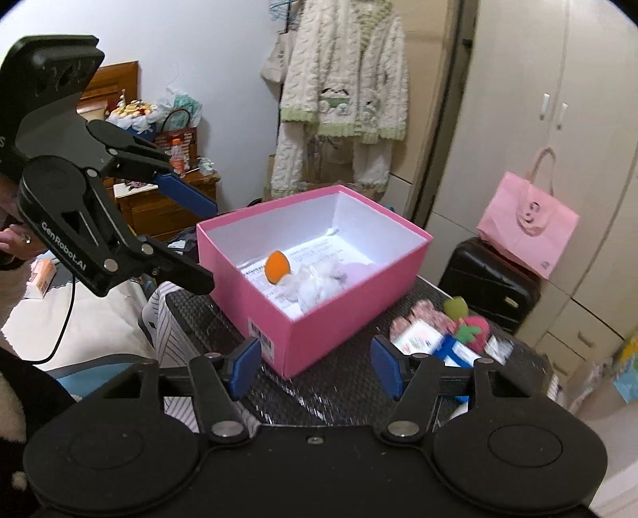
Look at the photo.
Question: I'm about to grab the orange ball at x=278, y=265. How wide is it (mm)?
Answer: 41 mm

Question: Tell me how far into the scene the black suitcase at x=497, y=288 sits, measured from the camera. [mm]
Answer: 864 mm

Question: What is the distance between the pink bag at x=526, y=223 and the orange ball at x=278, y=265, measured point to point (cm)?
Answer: 86.0 cm

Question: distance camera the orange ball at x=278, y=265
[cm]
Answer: 44.2 cm

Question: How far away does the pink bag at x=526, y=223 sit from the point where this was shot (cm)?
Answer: 80.4 cm

